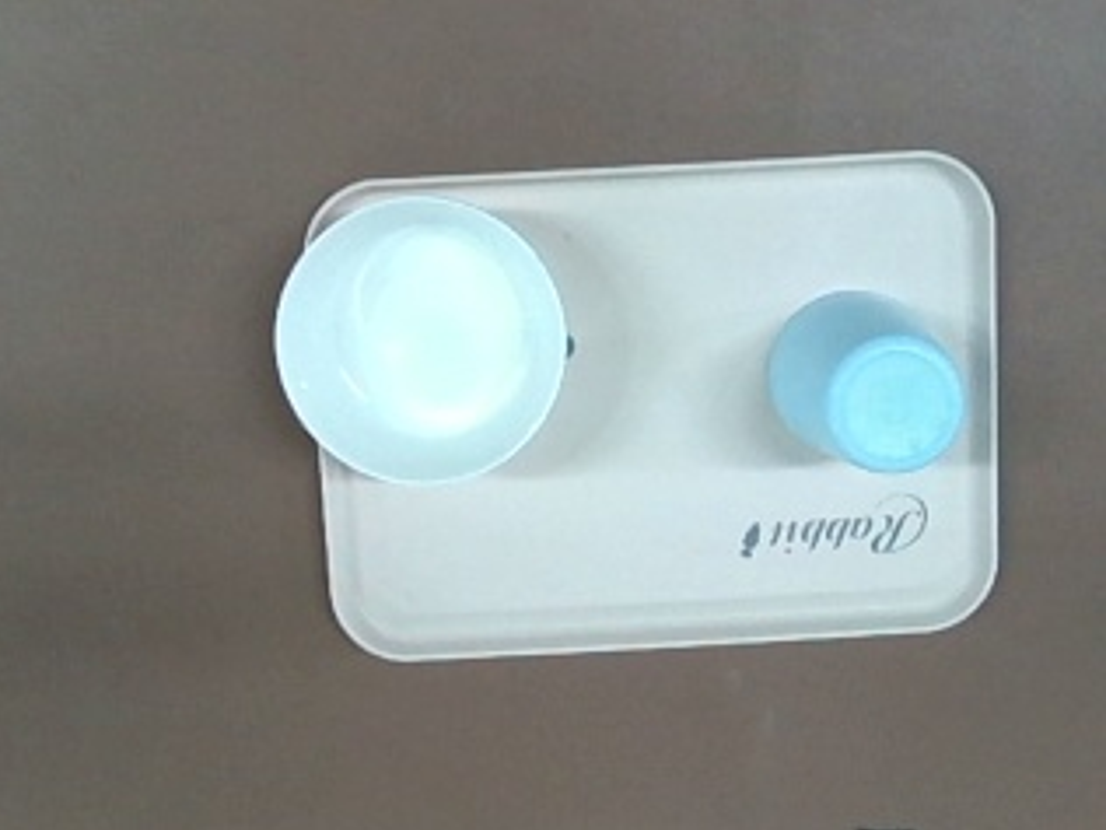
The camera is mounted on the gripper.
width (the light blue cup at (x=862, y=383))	6 cm
